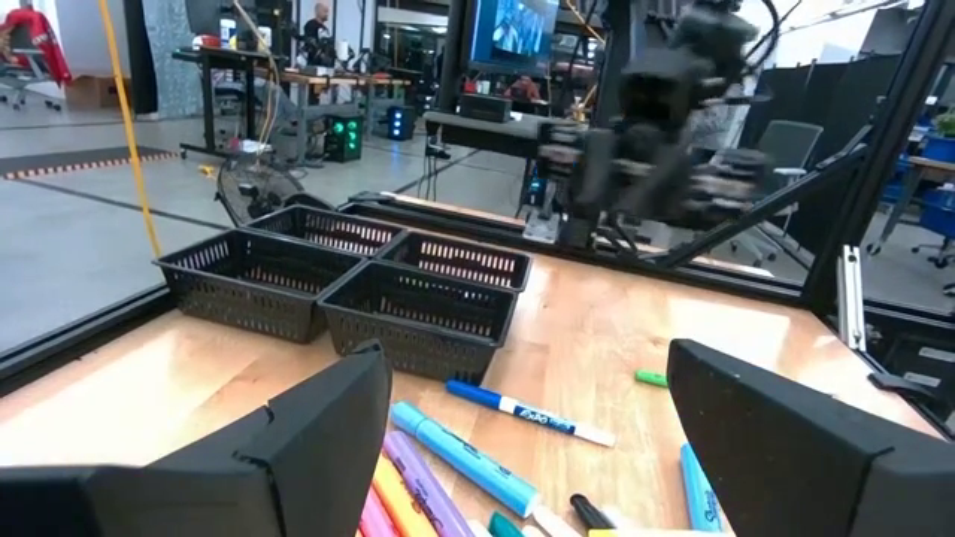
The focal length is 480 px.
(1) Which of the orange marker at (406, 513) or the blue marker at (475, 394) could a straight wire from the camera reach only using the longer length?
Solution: the blue marker
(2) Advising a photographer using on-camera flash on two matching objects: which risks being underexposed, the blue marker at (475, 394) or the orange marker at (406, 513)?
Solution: the blue marker
